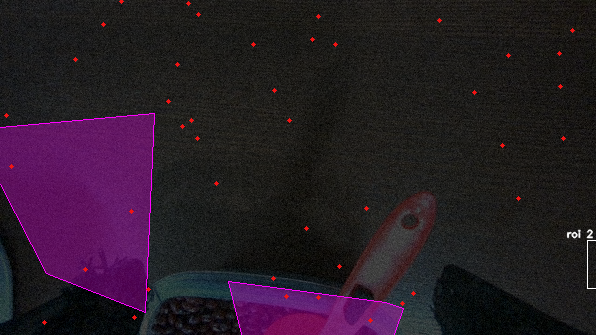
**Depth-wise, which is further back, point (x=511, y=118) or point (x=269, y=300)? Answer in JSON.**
{"answer": "point (x=511, y=118)"}

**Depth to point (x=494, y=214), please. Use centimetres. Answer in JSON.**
{"answer_cm": 21.4}

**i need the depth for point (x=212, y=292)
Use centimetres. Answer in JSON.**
{"answer_cm": 16.0}

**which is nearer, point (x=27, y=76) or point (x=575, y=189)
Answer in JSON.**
{"answer": "point (x=575, y=189)"}

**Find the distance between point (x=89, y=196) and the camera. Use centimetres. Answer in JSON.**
{"answer_cm": 24.4}

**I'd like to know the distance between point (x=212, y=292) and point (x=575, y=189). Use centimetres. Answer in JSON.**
{"answer_cm": 24.9}

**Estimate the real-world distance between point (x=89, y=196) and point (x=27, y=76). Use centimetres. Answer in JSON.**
{"answer_cm": 11.3}

